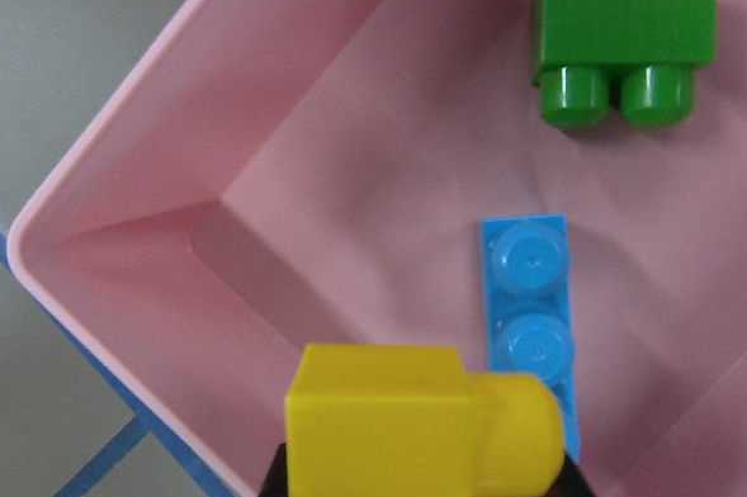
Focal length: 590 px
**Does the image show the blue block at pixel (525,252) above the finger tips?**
Yes.

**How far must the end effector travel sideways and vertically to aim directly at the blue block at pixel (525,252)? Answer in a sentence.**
The sideways and vertical offset from the gripper's axis to the blue block is 3.7 centimetres to the right and 5.3 centimetres up.

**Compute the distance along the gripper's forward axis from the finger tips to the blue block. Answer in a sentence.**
Along the gripper's pointing direction, the blue block lies ahead of the fingertips by 4.6 centimetres.

